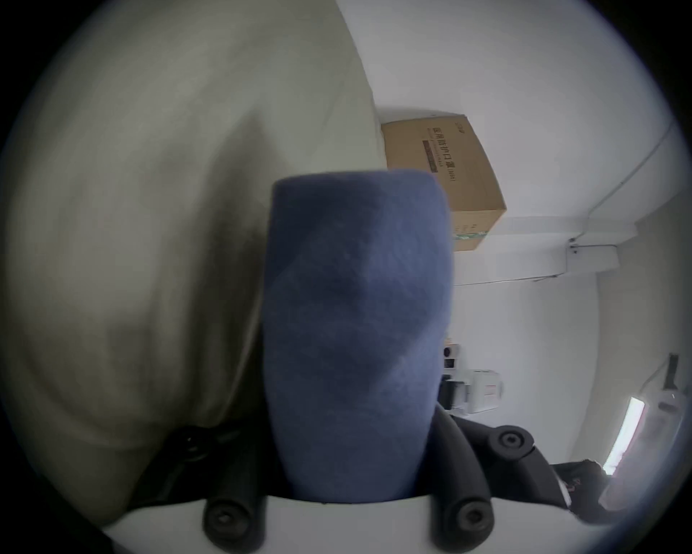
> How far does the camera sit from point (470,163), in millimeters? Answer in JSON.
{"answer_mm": 721}
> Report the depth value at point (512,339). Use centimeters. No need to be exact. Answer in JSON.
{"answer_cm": 220}
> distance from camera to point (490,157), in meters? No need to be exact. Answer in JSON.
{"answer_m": 1.02}
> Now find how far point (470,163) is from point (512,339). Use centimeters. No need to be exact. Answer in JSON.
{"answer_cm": 272}
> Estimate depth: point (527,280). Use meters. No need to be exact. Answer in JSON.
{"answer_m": 2.33}
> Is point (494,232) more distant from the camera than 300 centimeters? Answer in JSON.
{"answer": false}
